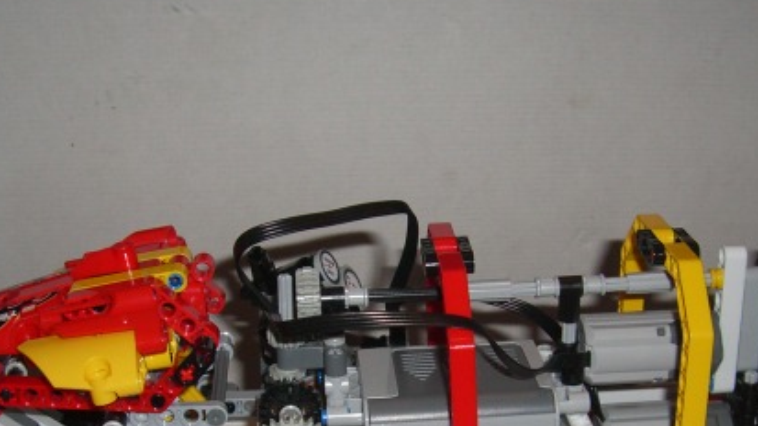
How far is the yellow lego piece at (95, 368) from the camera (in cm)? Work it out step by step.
Edge pixels: (33, 364), (173, 354)
True size ≈ 4.4 cm
Size in the image = √((173 − 33)² + (364 − 354)²) = 140 px
Focal length ≈ 1290 px
Distance = focal length × true size / size in the image = 1290 × 4.4 / 140 = 40.5 cm
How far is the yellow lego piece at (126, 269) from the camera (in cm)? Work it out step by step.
Edge pixels: (67, 266), (191, 266)
True size ≈ 3.9 cm
Size in the image = 191 − 67 = 124 px
Distance = focal length × true size / size in the image = 1290 × 3.9 / 124 = 40.6 cm
